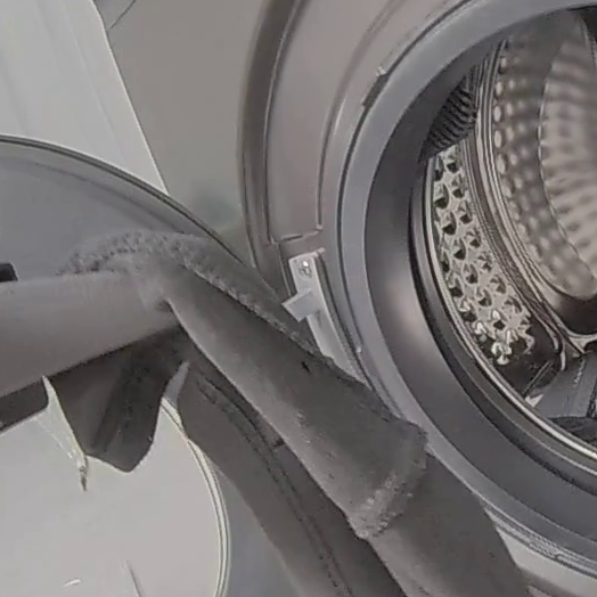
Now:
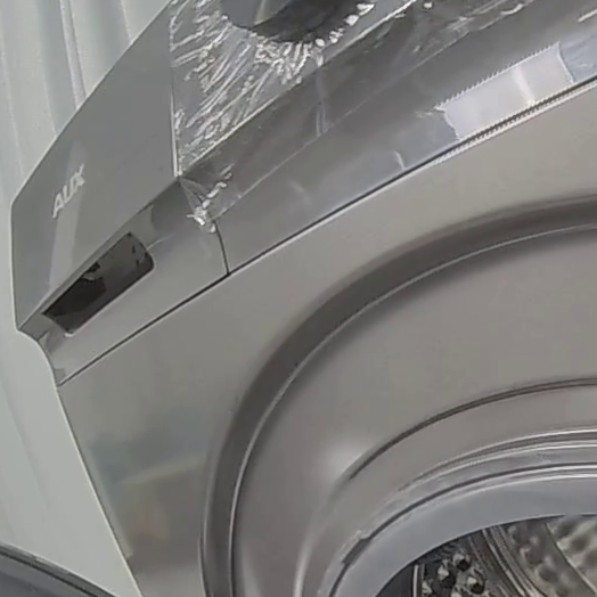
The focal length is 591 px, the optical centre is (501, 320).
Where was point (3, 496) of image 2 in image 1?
hidden
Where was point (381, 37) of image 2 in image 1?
out of view
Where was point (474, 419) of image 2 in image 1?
out of view
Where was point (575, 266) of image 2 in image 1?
out of view
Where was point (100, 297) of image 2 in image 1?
out of view
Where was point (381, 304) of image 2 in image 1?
out of view
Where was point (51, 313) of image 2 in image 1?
out of view
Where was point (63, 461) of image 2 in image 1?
hidden
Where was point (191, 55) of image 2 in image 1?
out of view
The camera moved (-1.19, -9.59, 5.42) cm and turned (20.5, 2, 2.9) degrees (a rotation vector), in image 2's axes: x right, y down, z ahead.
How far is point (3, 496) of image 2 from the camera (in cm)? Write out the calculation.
Same point in image 1: hidden, so can't triangulate
Depth ≈ 152.7 cm
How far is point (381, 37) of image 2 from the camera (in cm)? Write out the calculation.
Same point in image 1: out of view, so can't triangulate
Depth ≈ 15.6 cm
